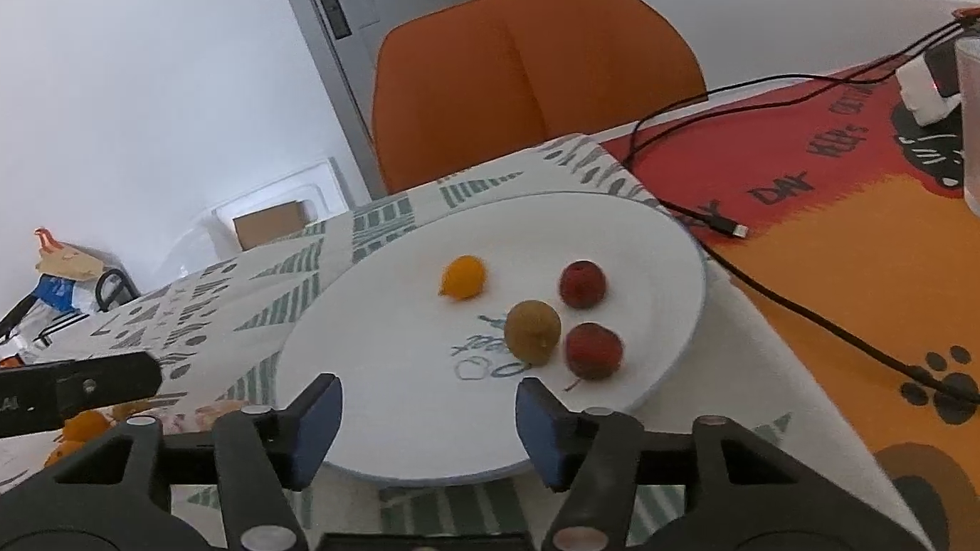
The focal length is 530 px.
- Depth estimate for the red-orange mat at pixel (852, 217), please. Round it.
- 24 cm or so.
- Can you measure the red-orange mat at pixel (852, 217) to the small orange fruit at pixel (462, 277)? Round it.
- Around 25 cm.
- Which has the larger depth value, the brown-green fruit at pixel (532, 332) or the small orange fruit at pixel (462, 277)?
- The small orange fruit, it's more distant.
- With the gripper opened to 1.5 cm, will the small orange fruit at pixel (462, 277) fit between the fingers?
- no
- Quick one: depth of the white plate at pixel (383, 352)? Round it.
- I'd say 28 cm.
